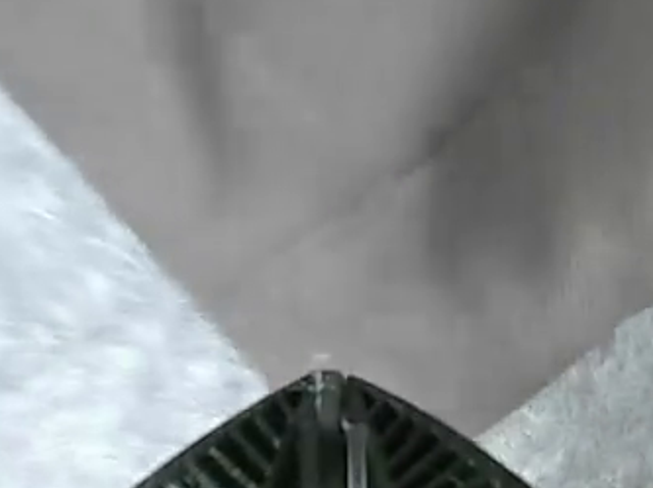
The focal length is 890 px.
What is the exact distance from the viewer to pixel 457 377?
0.17 metres

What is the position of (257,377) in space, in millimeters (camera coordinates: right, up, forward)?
(-14, -26, 178)

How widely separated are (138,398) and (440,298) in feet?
0.21

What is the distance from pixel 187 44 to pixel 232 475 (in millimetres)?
82

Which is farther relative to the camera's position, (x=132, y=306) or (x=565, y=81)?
(x=132, y=306)

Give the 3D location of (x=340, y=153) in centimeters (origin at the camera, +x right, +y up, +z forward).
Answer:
(0.2, 1.6, 16.1)

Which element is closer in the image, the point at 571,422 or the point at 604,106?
the point at 604,106

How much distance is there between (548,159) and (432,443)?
0.07m

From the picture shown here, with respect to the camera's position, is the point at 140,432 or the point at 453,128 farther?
the point at 140,432

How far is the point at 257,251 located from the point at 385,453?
66mm

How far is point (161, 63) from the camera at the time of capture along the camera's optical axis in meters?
0.16

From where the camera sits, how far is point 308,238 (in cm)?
16.8

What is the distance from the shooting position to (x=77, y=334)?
0.589 ft

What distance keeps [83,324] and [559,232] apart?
0.09 metres

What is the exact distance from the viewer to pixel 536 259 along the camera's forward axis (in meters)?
0.16

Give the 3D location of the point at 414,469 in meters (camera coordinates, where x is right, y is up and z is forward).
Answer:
(0.011, -0.027, 0.106)

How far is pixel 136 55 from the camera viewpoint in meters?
0.16

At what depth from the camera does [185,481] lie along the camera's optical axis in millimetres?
105

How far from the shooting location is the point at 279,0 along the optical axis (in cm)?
15.4

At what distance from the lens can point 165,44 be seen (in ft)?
0.52

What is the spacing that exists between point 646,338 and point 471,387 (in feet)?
0.11
